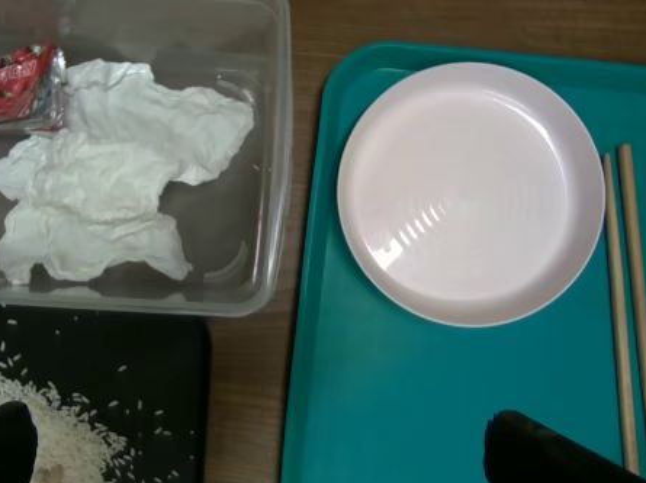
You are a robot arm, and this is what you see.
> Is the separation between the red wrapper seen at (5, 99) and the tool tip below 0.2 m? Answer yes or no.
No
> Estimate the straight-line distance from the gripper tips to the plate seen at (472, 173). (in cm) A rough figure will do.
31 cm
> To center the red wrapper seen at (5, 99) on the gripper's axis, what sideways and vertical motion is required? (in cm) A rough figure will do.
17 cm left, 3 cm up
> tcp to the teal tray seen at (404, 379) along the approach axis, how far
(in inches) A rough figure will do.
8 in
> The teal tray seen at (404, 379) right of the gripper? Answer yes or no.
Yes
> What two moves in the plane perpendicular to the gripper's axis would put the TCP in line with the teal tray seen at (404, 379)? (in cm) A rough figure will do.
10 cm right, 16 cm down
